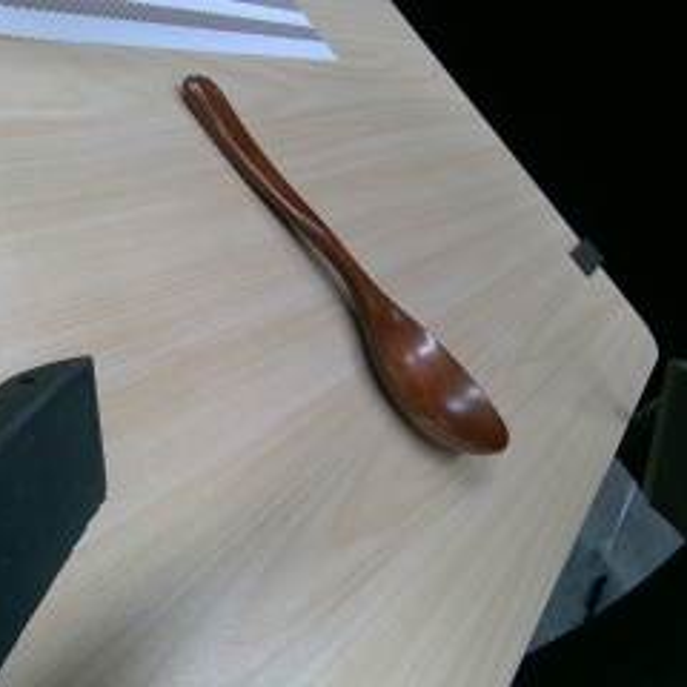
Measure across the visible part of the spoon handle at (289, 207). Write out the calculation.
Real size ≈ 11.2 cm
Opposite edges: (187, 78), (368, 307)
Apparent size = √((368 − 187)² + (307 − 78)²) = 292 px
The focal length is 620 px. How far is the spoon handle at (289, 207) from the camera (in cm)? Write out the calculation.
Distance from the camera = focal length × real size ÷ apparent size = 620 × 11.2 ÷ 292 = 23.8 cm
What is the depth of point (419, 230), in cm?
30.4
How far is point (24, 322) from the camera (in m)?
0.15
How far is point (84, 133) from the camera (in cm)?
19.8
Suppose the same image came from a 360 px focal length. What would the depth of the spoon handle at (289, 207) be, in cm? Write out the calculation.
Distance from the camera = focal length × real size ÷ apparent size = 360 × 11.2 ÷ 292 = 13.8 cm
